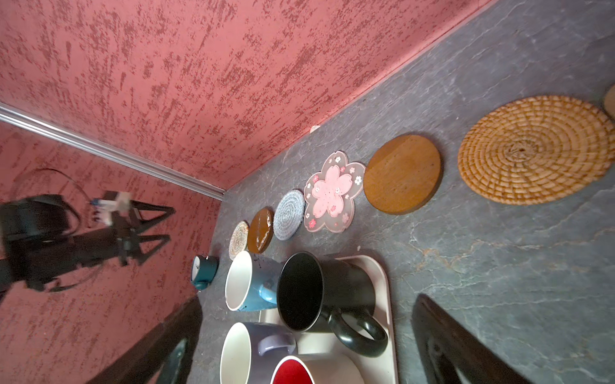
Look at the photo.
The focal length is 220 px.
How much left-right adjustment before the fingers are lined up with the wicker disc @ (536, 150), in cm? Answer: Should be 22.0 centimeters to the right.
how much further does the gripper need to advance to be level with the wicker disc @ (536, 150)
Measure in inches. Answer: The wicker disc @ (536, 150) is 5.4 inches ahead.
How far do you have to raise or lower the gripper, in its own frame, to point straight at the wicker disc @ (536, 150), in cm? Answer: You'd move 2.6 centimeters up.
